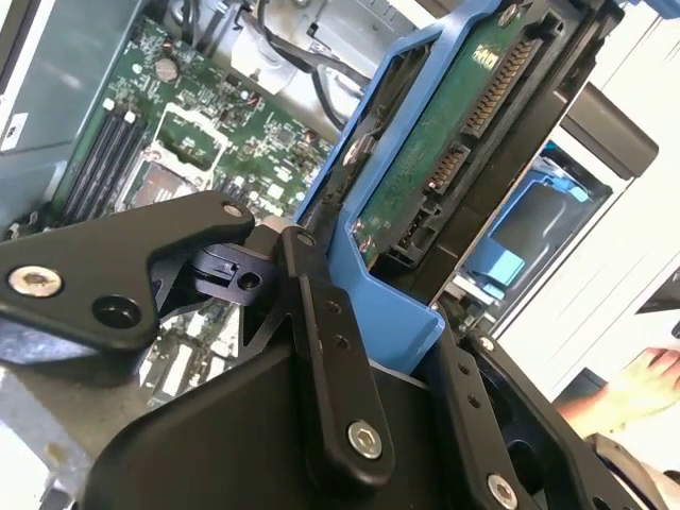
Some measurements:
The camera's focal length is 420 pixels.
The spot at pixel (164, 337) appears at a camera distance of 0.500 m.
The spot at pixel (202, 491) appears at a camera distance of 0.055 m.
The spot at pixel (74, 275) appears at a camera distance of 0.070 m.
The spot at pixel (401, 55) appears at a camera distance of 0.184 m.
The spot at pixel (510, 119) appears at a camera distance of 0.114 m.
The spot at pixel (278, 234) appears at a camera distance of 0.125 m.
